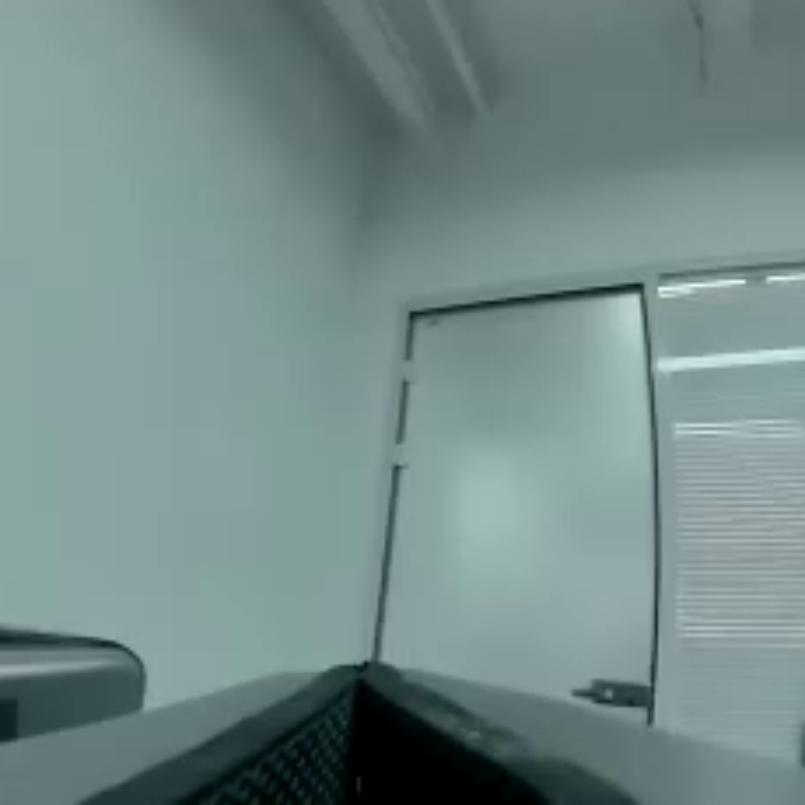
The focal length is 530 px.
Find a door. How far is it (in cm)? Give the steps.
Pixel: (526, 498)
Opposite edges: (390, 495), (656, 502)
Size in pixels = √((656 − 390)² + (502 − 495)²) = 266 px
Physical size ≈ 89.5 cm
Depth = focal length × physical size ÷ size in pixels = 530 × 89.5 ÷ 266 = 178.3 cm
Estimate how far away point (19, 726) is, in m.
0.105
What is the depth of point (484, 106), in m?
2.282
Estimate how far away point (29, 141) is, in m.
1.049
